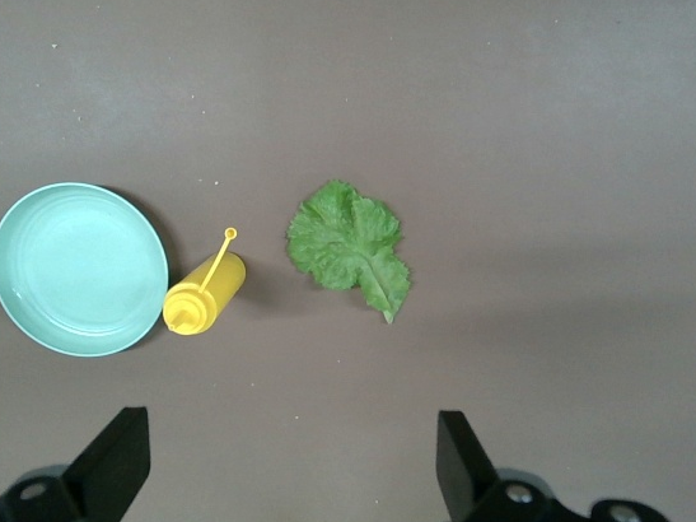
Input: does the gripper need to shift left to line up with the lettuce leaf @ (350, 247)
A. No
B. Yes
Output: A. No
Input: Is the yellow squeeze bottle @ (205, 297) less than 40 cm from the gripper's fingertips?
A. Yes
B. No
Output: A. Yes
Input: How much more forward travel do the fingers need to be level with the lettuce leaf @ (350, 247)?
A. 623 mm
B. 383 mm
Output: B. 383 mm
